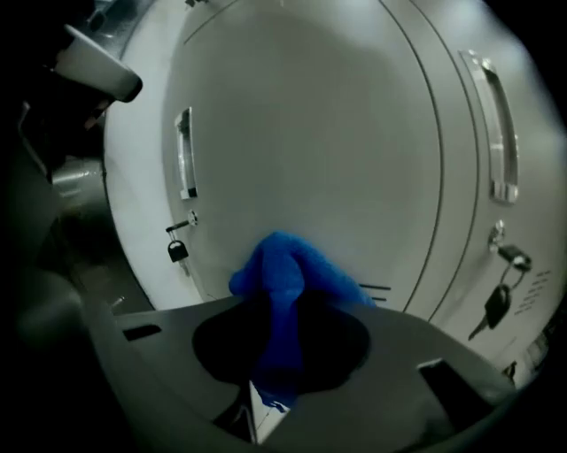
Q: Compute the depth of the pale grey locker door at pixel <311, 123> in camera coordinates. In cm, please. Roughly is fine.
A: About 7 centimetres.
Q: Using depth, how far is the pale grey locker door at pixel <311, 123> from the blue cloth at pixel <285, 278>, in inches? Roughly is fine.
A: It's about 4 inches.
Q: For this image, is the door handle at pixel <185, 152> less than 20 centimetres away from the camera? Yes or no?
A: Yes
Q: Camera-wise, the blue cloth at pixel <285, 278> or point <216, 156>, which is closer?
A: The blue cloth at pixel <285, 278>, I think.
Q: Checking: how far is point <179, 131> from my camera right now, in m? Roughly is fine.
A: Around 0.12 metres.
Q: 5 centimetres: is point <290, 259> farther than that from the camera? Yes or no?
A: Yes
